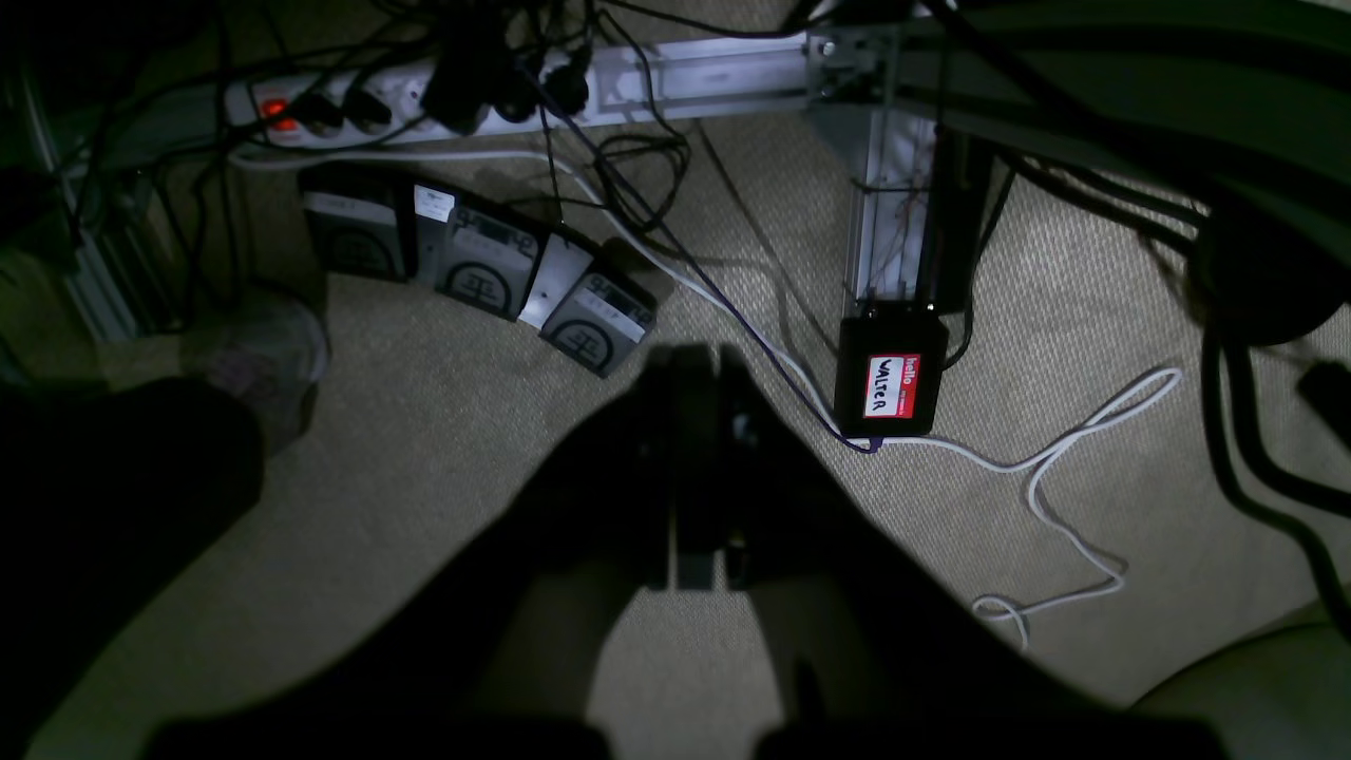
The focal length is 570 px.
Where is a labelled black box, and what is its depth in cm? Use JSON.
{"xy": [890, 383], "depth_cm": 57.5}
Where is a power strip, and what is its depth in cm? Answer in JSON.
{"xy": [347, 107], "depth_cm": 46.6}
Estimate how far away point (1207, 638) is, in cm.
90.7
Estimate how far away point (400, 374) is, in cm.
69.9
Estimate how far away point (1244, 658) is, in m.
0.897
